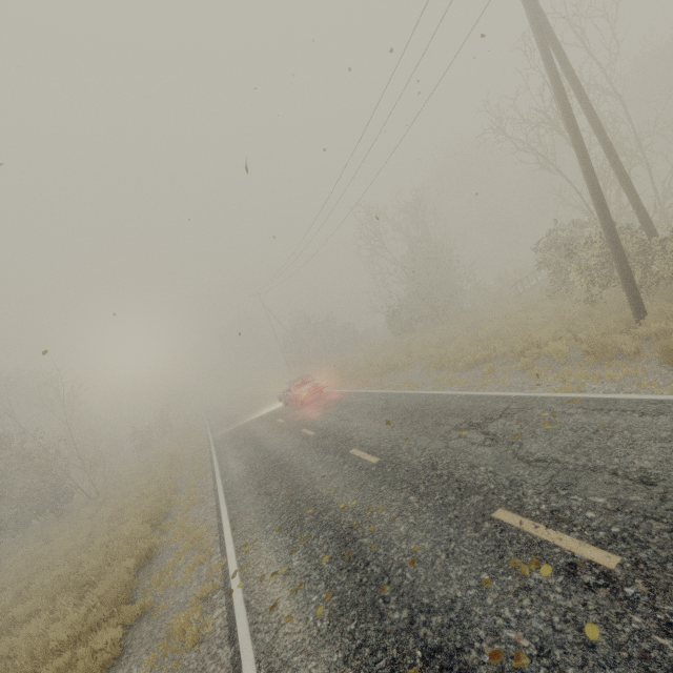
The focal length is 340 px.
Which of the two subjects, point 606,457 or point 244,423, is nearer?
point 606,457

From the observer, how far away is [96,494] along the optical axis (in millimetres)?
21156

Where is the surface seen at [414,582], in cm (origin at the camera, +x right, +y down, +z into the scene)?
(98, 307, 421)

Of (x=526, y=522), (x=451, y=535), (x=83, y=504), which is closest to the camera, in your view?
(x=526, y=522)

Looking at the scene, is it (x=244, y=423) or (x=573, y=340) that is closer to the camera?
(x=573, y=340)

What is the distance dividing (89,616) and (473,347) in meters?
13.6

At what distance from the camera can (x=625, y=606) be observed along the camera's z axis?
2947mm

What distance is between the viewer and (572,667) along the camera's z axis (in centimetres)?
272

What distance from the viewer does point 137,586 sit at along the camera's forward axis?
8055 millimetres

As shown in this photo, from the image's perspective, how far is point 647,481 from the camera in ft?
13.4

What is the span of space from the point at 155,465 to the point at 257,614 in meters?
21.5

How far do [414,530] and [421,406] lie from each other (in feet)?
17.9

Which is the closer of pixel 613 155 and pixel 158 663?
pixel 158 663

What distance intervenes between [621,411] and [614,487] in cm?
211

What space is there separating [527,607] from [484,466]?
8.66ft

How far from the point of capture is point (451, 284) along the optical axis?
2358 centimetres

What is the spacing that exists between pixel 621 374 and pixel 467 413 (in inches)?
128

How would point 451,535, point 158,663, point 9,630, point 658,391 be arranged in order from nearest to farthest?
point 451,535 → point 158,663 → point 658,391 → point 9,630

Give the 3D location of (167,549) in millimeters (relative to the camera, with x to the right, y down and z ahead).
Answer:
(-4659, 5878, 9289)

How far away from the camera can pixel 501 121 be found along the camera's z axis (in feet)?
51.5
